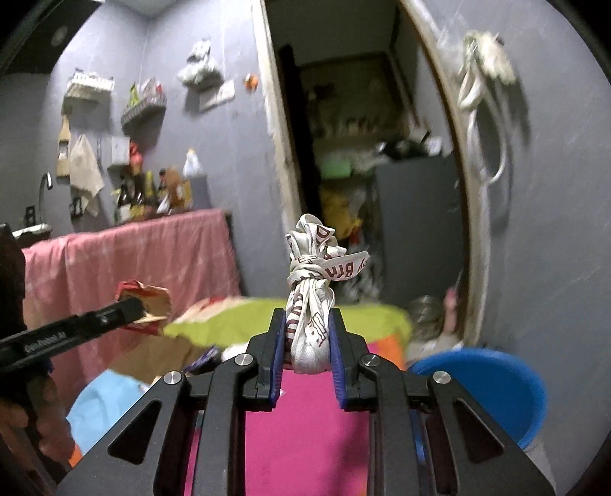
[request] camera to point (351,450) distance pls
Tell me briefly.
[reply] Point (351,450) appears at a camera distance of 5.9 inches.
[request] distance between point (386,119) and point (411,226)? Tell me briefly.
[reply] The distance from point (386,119) to point (411,226) is 49.6 inches.
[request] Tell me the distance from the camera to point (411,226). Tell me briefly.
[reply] Point (411,226) sits 42.7 inches from the camera.
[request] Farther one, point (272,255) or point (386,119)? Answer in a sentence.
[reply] Of point (272,255) and point (386,119), the one with the larger depth is point (386,119).
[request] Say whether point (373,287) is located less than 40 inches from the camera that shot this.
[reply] No.
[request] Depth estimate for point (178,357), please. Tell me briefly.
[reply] The camera depth at point (178,357) is 12.8 inches.
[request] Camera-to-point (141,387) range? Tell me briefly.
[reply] Looking through the camera, point (141,387) is about 9.5 inches away.
